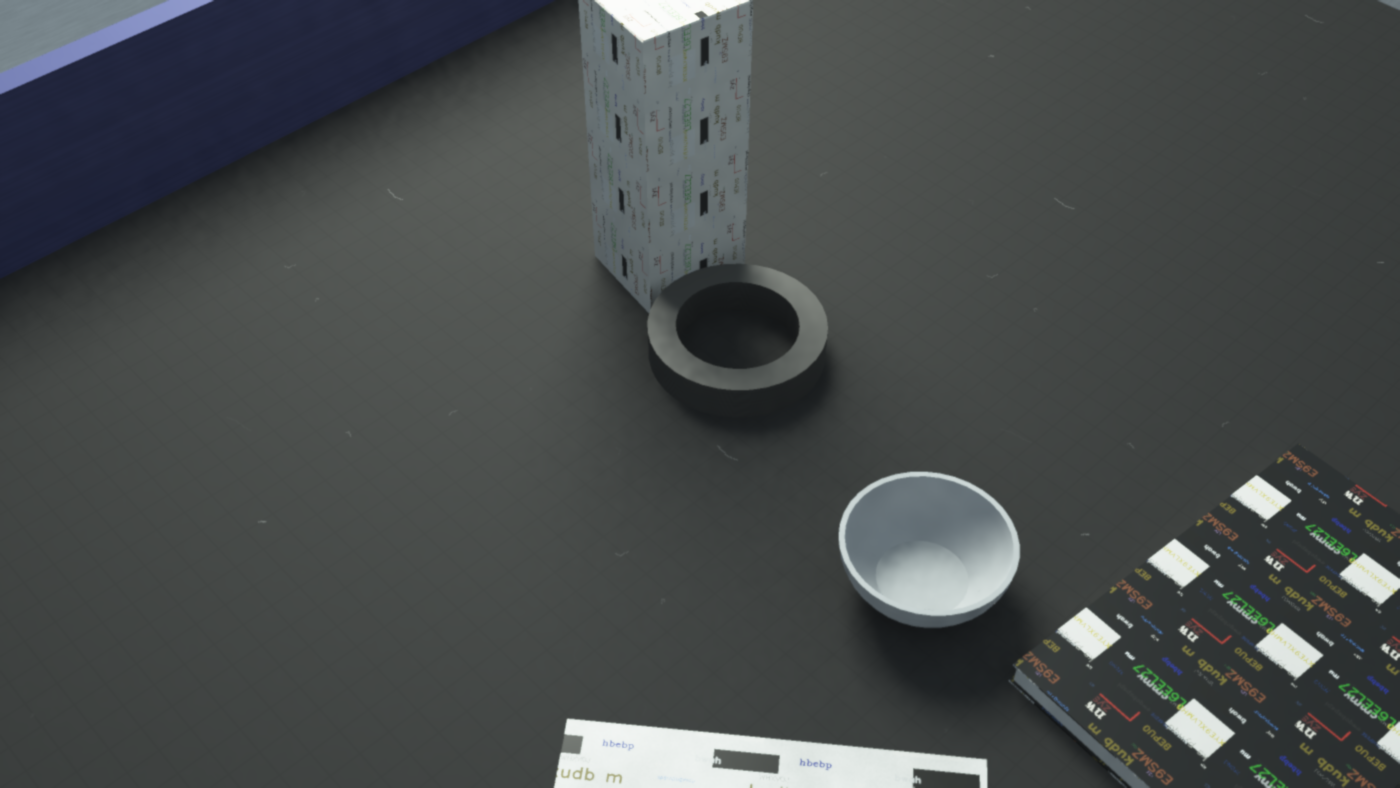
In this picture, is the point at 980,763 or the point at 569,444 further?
the point at 569,444

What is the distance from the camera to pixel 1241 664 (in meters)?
0.768

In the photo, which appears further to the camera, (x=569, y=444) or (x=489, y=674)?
(x=569, y=444)

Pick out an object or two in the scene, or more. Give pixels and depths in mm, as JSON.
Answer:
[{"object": "box", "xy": [667, 135], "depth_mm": 868}]

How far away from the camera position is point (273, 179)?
1.054 meters

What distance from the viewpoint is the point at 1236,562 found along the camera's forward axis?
2.662 feet

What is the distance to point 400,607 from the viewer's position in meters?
0.809

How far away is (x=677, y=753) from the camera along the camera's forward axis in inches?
29.51

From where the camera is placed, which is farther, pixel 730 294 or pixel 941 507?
pixel 730 294

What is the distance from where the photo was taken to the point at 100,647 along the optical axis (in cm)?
79.1

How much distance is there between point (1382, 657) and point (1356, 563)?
60 millimetres

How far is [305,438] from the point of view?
35.07 inches

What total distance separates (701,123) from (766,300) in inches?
5.13

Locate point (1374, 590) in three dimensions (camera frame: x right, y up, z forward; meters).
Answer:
(0.357, -0.104, 0.799)

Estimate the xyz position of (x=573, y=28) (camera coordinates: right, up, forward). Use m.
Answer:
(-0.099, 0.286, 1.182)

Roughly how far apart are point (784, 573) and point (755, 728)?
0.320 ft

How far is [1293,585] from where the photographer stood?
801mm

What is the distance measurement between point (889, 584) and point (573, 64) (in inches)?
20.68
